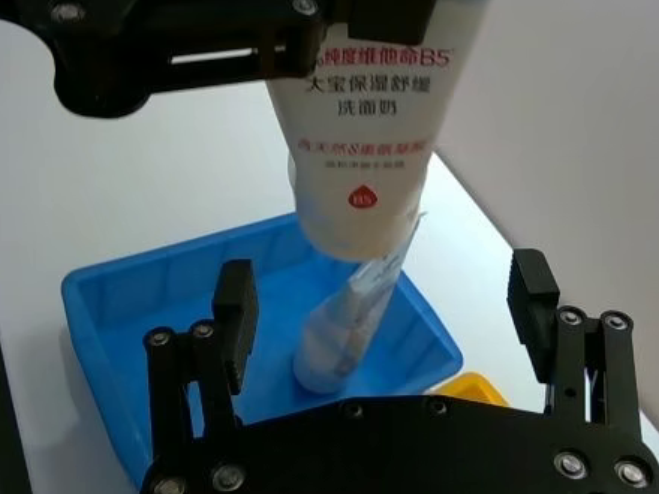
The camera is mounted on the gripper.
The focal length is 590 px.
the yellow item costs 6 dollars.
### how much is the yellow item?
6 dollars

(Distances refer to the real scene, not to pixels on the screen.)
### Please give distance of the spot at pixel column 211, row 171 from the spot at pixel column 110, row 267. Reply in plain English.
Estimated: 7.3 inches.

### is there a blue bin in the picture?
yes, there's a blue bin on the white surface.

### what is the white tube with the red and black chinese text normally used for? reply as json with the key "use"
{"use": "washing the face"}

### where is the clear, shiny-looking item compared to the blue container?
in the blue container

### i need the depth for the held tube at column 364, row 83
Reply in plain English.
Somewhere near 5.6 inches.

### What's the camera depth reading for the spot at pixel column 66, row 428? Reply in plain English.
Depth: 16.0 inches.

